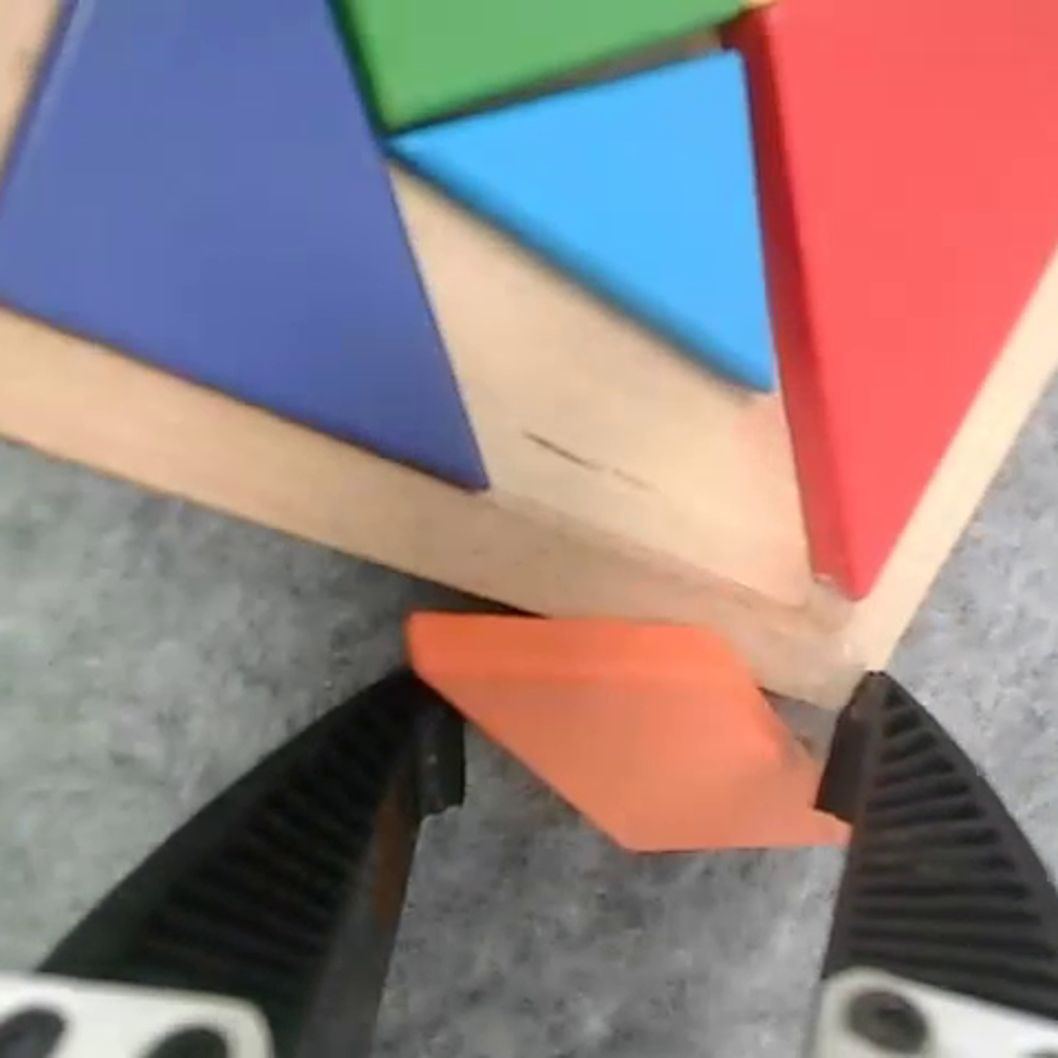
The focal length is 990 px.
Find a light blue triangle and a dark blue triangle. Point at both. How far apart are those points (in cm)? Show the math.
Light blue triangle: pixel (622, 181), depth: about 9.4 cm
Dark blue triangle: pixel (192, 214), depth: about 8.0 cm
Difference in the image plane: about 3.7 cm
Depth difference = 9.4 - 8.0 = 1.4 cm
Straight-line distance = sqrt(difference in the image plane^2 + depth difference^2) = sqrt(3.7^2 + 1.4^2) = 4.0 cm
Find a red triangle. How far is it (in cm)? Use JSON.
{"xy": [937, 137], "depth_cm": 10.5}
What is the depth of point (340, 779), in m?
0.101
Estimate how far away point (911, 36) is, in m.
0.100
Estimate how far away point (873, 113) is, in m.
0.101
